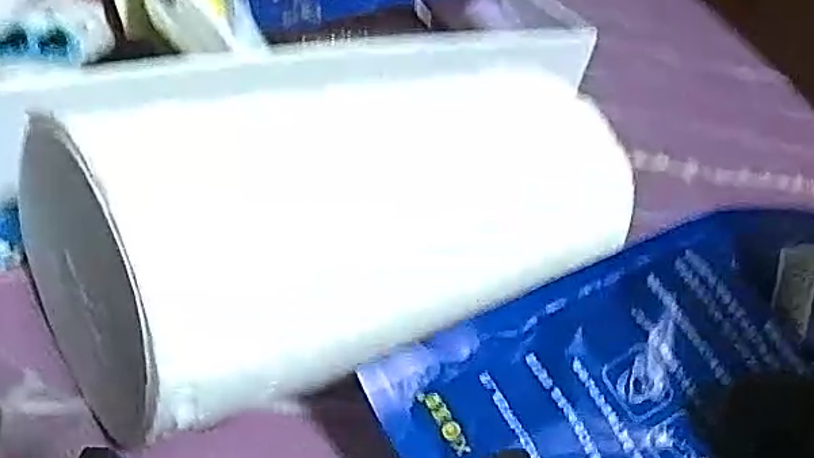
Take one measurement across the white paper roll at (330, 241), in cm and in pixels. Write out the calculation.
True size ≈ 6.5 cm
Edge pixels: (315, 90), (344, 373)
Size in pixels = √((344 − 315)² + (373 − 90)²) = 284 px
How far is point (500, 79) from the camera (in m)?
0.220
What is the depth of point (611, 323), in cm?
17.0
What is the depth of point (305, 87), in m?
0.262
